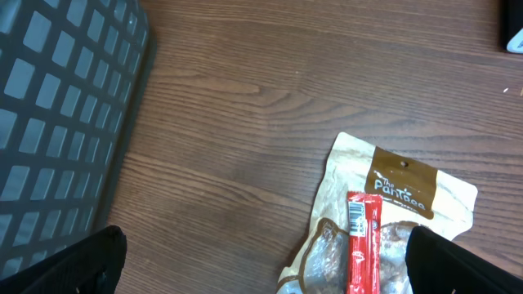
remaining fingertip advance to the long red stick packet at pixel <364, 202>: 14.2 centimetres
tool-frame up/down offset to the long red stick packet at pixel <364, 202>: Down by 9.3 centimetres
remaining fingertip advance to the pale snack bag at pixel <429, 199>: 14.7 centimetres
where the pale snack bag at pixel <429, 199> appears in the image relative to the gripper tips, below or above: Above
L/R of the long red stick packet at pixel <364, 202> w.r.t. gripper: Right
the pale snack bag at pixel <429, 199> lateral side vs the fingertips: Right
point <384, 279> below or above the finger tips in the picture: Below
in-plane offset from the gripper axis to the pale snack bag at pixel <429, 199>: Right by 17.1 centimetres, then down by 9.3 centimetres
